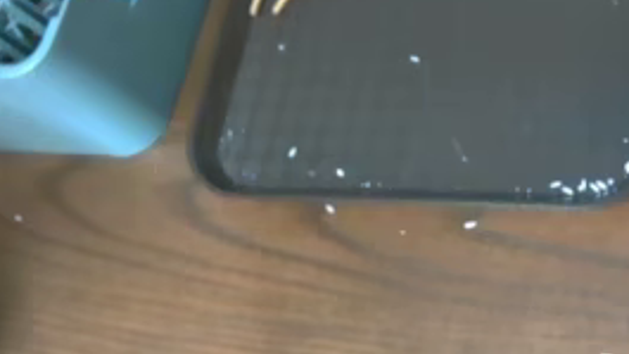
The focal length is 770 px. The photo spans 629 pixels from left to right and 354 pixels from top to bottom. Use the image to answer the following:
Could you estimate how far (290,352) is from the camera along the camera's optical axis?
43.9 cm

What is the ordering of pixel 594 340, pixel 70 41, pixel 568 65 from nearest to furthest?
pixel 594 340, pixel 568 65, pixel 70 41

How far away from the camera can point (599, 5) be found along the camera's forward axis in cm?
42.8

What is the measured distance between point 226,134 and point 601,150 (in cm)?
24.3

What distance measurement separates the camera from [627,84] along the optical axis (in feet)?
1.318

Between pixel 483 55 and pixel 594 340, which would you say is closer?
pixel 594 340

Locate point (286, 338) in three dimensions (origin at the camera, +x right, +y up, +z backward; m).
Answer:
(-0.014, -0.091, -0.444)

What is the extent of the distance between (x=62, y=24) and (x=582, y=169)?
30.6 cm

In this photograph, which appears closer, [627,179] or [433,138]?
[627,179]

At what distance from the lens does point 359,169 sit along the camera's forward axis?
46.3 centimetres

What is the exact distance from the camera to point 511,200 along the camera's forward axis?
408mm

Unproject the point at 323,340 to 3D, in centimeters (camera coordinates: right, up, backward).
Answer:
(0.7, -9.0, -43.2)

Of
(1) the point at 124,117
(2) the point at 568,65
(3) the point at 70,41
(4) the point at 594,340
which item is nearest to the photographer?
(4) the point at 594,340

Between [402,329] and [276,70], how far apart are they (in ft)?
0.656

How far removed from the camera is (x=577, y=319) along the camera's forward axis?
14.50 inches

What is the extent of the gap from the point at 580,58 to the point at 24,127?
35.4cm

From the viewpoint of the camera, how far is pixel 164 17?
546 mm

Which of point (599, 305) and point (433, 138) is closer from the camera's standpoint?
point (599, 305)

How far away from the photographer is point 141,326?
0.495m

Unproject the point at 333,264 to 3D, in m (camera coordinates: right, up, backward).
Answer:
(0.012, -0.050, -0.448)

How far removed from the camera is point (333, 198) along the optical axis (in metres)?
0.464

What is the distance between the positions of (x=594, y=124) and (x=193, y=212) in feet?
0.834
